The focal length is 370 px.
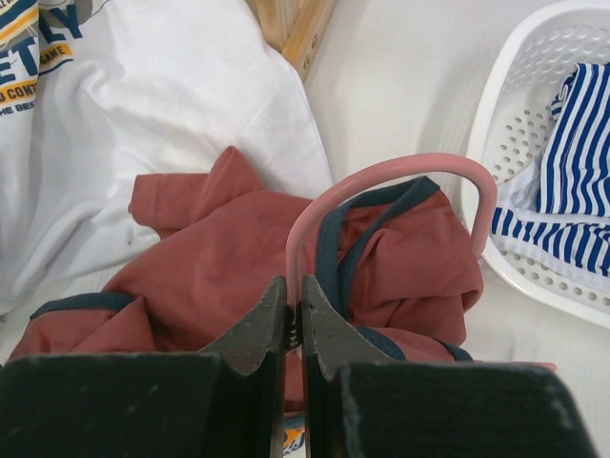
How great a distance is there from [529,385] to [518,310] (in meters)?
0.326

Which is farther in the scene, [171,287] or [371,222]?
[371,222]

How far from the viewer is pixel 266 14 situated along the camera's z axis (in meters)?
0.290

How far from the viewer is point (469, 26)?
0.381m

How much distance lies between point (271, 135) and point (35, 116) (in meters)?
0.190

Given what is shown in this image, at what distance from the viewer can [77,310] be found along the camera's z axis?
0.243 meters

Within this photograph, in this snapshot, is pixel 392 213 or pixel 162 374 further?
pixel 392 213

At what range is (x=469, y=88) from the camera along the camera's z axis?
1.195ft

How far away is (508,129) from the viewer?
1.138 feet

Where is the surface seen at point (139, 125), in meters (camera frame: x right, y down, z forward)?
(-0.145, -0.094, 0.326)

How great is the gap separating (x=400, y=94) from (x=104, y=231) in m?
0.309

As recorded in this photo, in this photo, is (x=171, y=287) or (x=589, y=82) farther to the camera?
(x=589, y=82)

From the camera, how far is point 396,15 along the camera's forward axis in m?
0.389

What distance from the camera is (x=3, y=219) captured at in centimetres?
29.5

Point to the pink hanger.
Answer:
(400, 165)

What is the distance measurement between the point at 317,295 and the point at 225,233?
0.168 metres

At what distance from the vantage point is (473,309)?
1.028ft

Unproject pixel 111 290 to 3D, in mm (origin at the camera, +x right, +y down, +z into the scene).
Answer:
(-137, 41, 264)
